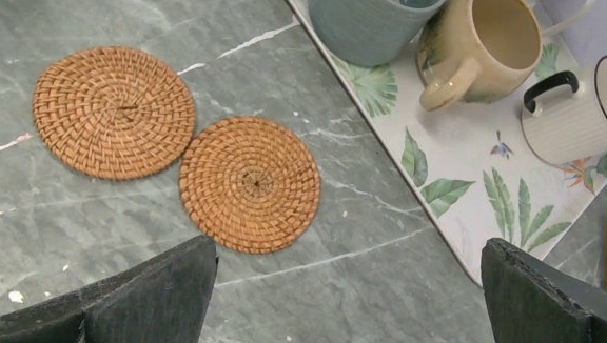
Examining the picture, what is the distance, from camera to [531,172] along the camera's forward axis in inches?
18.21

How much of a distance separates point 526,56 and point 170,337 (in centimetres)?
38.4

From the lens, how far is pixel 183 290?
128 millimetres

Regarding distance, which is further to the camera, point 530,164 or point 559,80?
point 530,164

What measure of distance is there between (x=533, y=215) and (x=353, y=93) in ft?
0.753

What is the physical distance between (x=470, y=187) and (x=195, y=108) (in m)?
0.258

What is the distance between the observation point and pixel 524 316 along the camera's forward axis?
0.332ft

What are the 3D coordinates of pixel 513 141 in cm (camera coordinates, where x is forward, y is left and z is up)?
(46.3, -22.3, 3.2)

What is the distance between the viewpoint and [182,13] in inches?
14.91

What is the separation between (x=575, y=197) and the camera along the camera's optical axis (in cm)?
47.6

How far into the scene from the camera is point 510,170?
0.451 metres

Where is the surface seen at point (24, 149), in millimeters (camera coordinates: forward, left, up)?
(315, 175, 13)

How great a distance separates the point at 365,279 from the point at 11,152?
260 mm

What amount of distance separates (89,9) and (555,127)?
1.372ft

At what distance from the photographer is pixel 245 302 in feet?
1.096

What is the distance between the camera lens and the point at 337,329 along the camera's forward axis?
35.1 centimetres

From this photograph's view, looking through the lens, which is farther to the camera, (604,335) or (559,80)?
(559,80)

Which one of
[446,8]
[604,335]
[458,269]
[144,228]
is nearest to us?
[604,335]

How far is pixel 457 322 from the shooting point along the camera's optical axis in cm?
39.0

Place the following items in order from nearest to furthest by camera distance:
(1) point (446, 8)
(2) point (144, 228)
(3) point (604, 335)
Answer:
(3) point (604, 335) → (2) point (144, 228) → (1) point (446, 8)

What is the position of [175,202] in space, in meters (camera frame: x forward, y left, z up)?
(0.337, 0.089, -0.022)

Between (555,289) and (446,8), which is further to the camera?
(446,8)
